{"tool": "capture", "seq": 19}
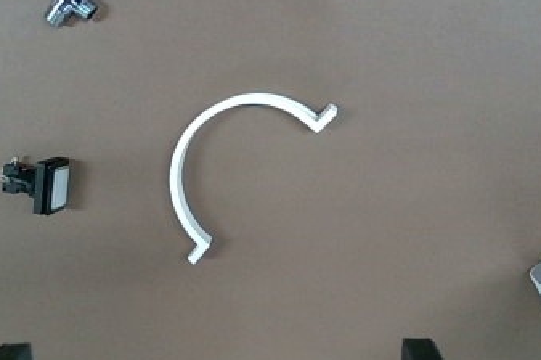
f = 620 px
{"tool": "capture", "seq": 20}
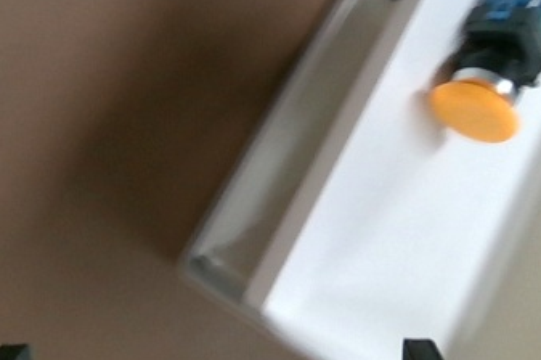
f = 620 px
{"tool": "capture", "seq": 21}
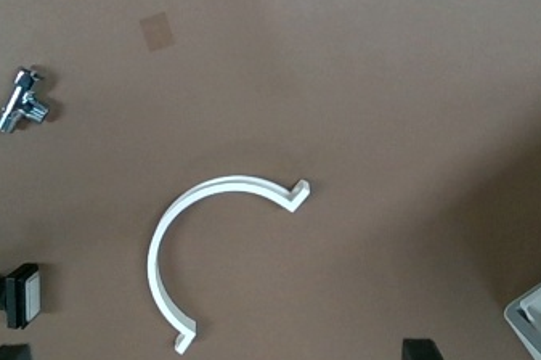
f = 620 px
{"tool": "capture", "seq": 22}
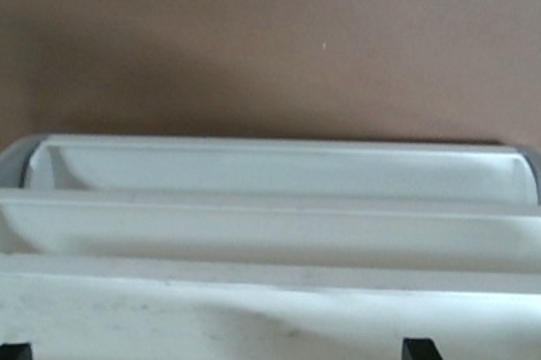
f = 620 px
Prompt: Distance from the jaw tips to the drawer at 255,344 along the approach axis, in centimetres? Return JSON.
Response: {"answer_cm": 3.6}

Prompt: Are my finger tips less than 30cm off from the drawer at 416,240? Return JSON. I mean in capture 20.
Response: {"answer": true}

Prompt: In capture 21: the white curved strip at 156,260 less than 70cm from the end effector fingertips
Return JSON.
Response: {"answer": true}

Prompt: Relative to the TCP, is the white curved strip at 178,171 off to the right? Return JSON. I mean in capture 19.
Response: {"answer": false}

